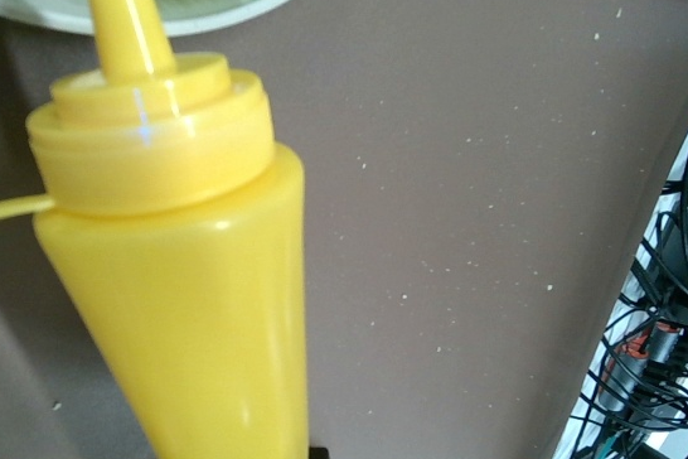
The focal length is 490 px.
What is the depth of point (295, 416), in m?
0.098
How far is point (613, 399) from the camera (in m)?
0.643
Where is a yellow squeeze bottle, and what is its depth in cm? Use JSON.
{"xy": [172, 232], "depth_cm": 6.3}
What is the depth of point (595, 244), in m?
0.403
